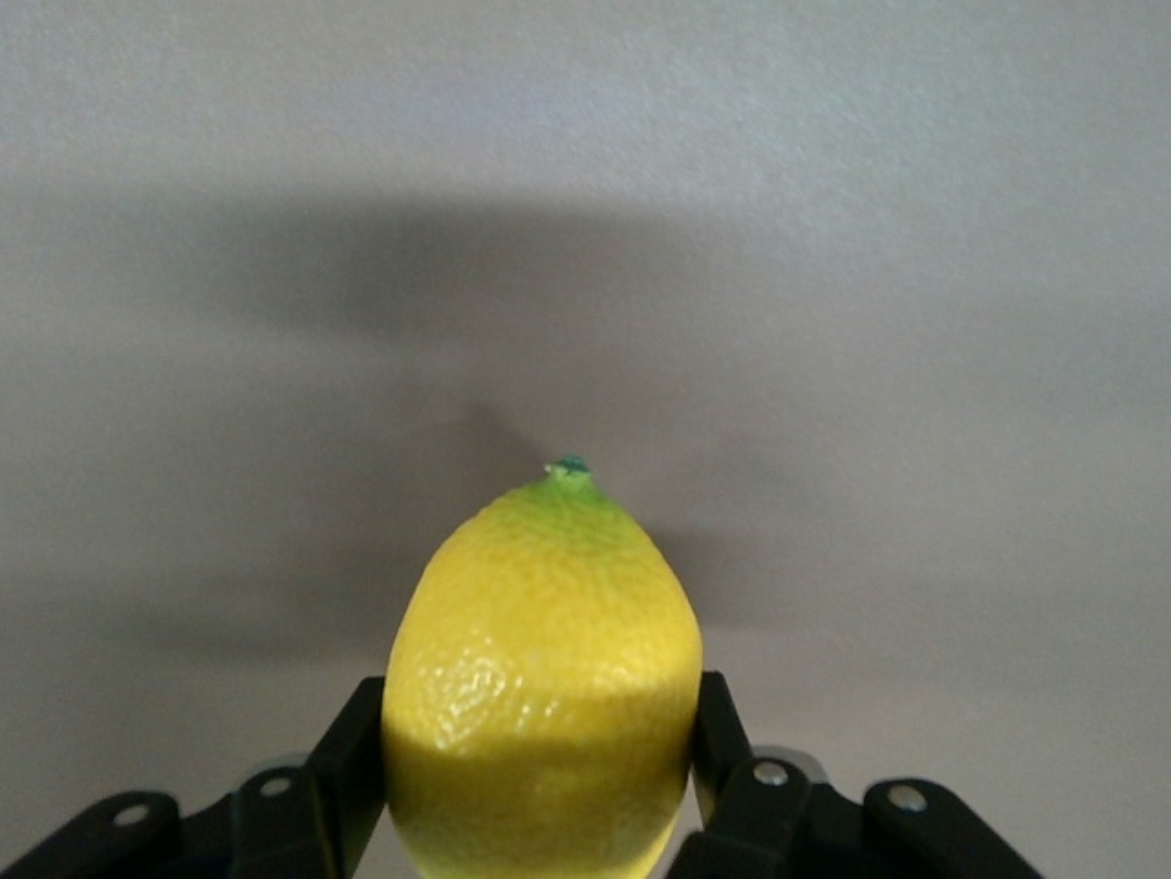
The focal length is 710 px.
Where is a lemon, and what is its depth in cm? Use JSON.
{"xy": [542, 672], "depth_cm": 12.1}
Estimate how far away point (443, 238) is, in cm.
17.5
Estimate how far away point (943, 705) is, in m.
0.218
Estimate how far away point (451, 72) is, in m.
0.162
